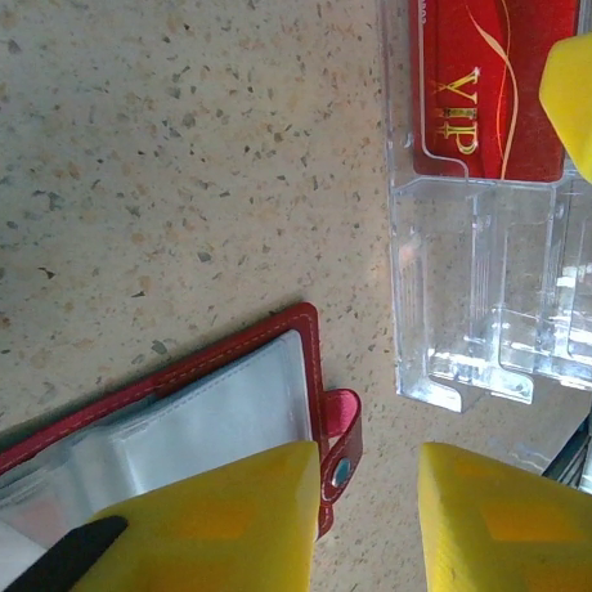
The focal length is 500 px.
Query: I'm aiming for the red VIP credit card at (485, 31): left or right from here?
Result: right
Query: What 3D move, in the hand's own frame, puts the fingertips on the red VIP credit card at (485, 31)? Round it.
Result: right 4 centimetres / up 7 centimetres / forward 12 centimetres
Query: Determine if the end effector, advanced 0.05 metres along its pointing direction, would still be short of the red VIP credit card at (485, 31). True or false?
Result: true
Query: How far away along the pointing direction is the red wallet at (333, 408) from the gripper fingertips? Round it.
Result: 8 centimetres
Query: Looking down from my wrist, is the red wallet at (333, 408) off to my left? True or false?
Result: true
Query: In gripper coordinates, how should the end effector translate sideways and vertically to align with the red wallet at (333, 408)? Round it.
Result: left 1 centimetre / down 5 centimetres
